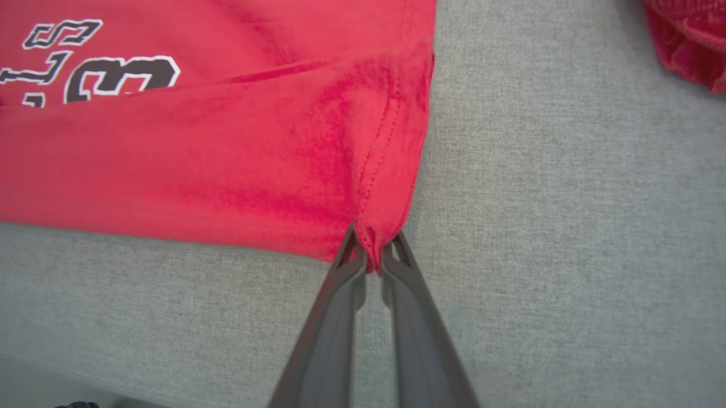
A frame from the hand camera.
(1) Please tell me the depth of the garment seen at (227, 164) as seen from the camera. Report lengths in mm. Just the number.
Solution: 139
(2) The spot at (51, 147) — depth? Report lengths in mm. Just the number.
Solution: 151
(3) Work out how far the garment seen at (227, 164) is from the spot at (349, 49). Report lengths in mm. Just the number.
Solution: 87
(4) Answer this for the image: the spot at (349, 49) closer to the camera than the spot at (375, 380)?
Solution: No
